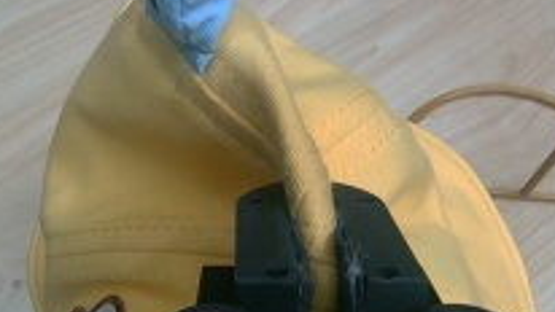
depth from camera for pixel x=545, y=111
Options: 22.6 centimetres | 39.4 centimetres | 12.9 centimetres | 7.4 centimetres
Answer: 39.4 centimetres
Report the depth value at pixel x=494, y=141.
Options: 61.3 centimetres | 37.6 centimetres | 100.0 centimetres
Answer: 37.6 centimetres
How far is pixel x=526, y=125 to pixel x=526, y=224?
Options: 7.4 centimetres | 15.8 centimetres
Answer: 7.4 centimetres
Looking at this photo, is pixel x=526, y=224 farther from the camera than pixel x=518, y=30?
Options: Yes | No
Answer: No
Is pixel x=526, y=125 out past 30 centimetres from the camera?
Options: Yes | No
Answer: Yes
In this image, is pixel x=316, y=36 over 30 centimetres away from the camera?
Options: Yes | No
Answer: Yes
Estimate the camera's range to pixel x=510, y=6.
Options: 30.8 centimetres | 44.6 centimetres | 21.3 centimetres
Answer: 44.6 centimetres
